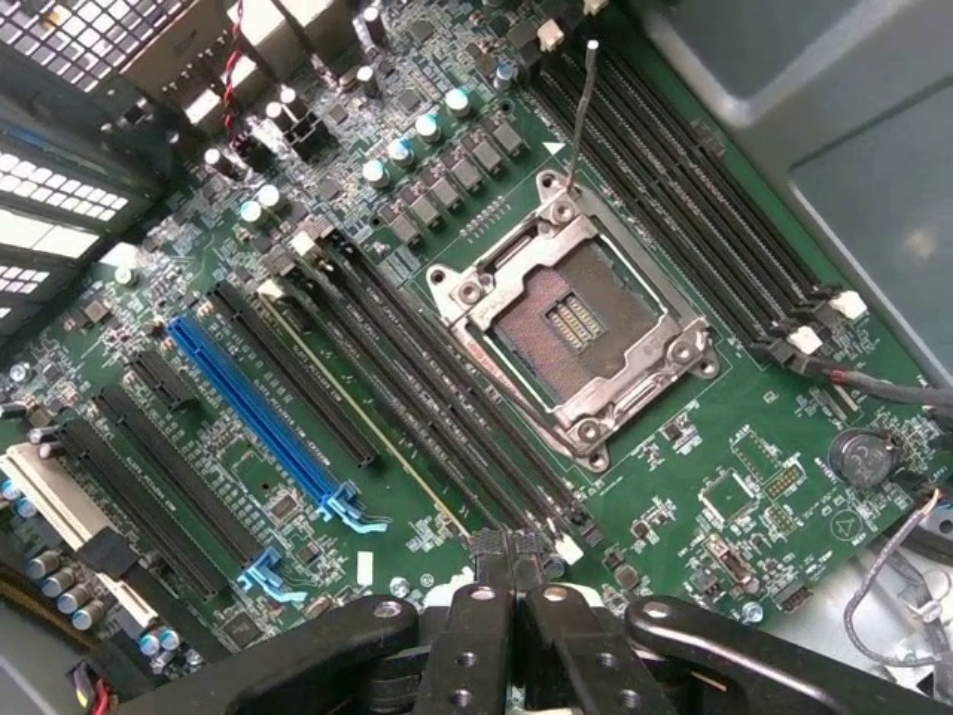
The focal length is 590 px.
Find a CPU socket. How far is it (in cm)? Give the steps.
Pixel: (568, 313)
Edge pixels: (503, 239), (645, 406)
Size in the image = √((645 − 503)² + (406 − 239)²) = 219 px
Actual size ≈ 8.2 cm
Depth = focal length × actual size ÷ size in the image = 590 × 8.2 ÷ 219 = 22.1 cm
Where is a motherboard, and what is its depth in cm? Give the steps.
Pixel: (381, 343)
Edge pixels: (200, 622), (751, 168)
Size in the image = √((751 − 200)² + (622 − 168)²) = 714 px
Actual size ≈ 28.2 cm
Depth = focal length × actual size ÷ size in the image = 590 × 28.2 ÷ 714 = 23.3 cm
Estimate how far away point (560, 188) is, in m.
0.223
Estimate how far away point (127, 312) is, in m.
0.230
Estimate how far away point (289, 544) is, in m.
0.234
